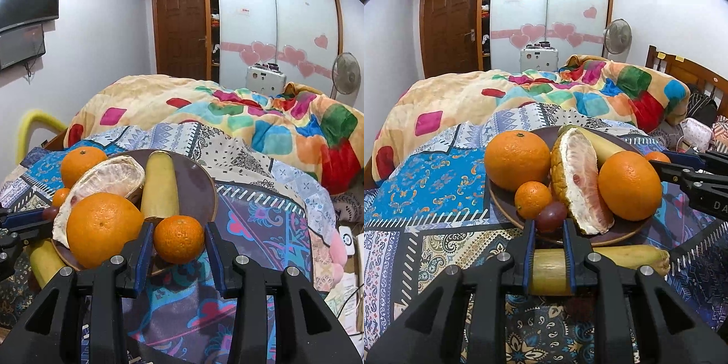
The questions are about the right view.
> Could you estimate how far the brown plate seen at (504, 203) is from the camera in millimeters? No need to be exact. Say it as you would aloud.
One hundred fifty-six millimetres
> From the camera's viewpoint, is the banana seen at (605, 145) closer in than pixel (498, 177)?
No
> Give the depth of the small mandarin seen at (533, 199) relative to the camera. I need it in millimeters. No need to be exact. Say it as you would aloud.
One hundred thirty-three millimetres
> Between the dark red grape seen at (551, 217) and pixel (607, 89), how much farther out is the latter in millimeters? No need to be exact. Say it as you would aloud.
Five hundred eight millimetres
